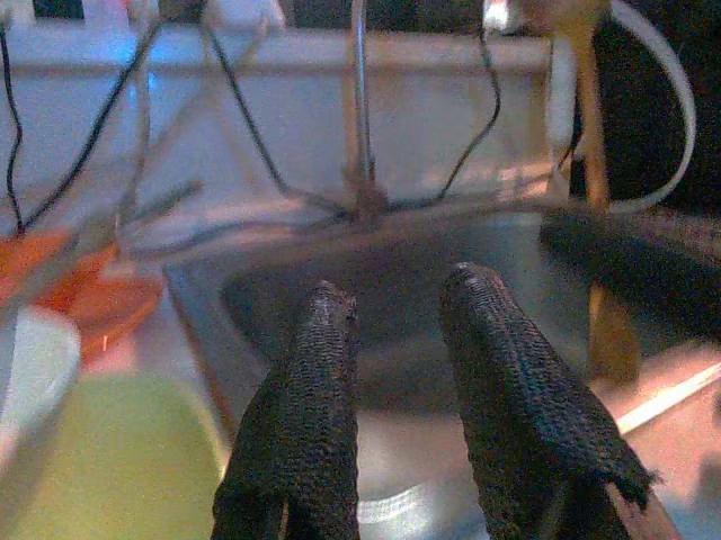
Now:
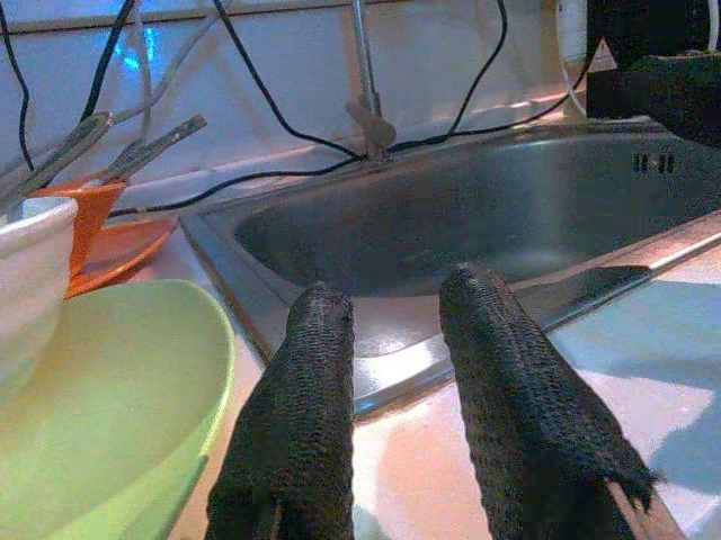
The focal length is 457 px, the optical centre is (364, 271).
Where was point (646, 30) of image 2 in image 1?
[628, 124]
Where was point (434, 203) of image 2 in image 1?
[419, 267]
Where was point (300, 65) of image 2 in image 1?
[299, 124]
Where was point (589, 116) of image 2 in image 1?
[572, 195]
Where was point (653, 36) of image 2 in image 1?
[635, 130]
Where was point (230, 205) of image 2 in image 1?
[217, 259]
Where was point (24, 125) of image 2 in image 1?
[13, 164]
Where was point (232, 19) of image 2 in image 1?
[236, 75]
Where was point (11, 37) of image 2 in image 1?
[12, 74]
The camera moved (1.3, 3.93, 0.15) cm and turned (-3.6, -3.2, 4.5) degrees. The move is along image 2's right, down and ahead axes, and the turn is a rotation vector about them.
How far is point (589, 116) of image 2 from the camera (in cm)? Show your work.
In image 1: (572, 195)
Lens distortion: small
With the camera's turn undone = (572, 195) rotated by (3.6, 3.2, -4.5) degrees = (599, 145)
Disparity in y = 145 − 116 = 29 px
Pixels from centre = 145 − 271 = -126 px
Depth = (focal length × move down − pixels from centre × move ahead) ÷ disparity = (457 × 3.93 − (-126) × 0.15) ÷ 29 = (1796.01 − (-18.9)) ÷ 29 = 1814.91 ÷ 29 = 62.6 cm
